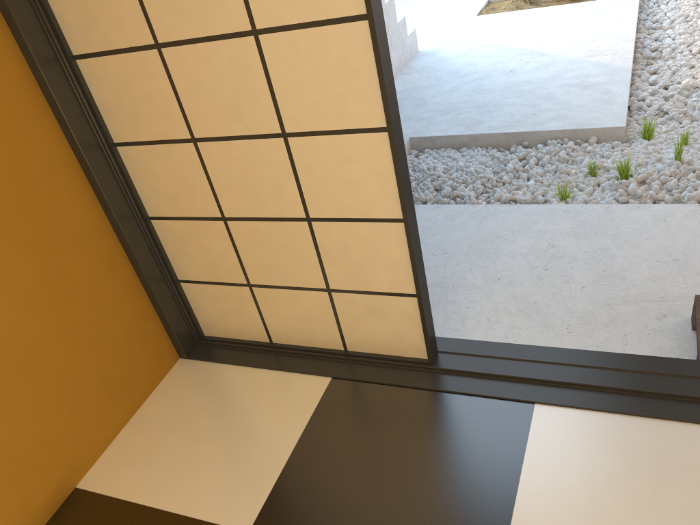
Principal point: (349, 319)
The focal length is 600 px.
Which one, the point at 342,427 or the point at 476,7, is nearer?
the point at 342,427

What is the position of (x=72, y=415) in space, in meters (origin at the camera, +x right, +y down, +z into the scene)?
(-0.85, 0.30, 1.86)

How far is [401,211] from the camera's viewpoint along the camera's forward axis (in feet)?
5.36

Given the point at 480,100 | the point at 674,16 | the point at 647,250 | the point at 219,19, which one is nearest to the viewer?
the point at 219,19

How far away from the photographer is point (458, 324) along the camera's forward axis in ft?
7.60

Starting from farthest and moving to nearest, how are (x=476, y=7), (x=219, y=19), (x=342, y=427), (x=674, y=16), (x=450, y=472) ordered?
(x=476, y=7), (x=674, y=16), (x=342, y=427), (x=450, y=472), (x=219, y=19)

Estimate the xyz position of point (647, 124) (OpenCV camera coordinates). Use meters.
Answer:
(1.55, -1.02, 3.15)

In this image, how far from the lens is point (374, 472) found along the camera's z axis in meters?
1.69

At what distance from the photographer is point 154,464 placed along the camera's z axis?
6.22 ft

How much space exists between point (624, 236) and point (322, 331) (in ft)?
4.53

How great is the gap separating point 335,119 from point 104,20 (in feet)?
2.20

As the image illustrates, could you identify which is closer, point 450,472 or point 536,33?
point 450,472

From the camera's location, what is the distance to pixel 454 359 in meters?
1.96

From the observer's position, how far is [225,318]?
7.27ft

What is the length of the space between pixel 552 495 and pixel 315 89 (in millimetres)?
1178

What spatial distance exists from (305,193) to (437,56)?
3.64 meters

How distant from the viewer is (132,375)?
2080 millimetres

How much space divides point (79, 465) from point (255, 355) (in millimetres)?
677

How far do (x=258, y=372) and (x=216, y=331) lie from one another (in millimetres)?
272

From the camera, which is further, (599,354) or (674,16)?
(674,16)

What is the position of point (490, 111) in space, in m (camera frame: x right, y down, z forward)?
(0.86, -1.28, 3.71)

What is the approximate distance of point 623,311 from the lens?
218 centimetres

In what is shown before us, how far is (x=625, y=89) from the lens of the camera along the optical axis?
3540 millimetres
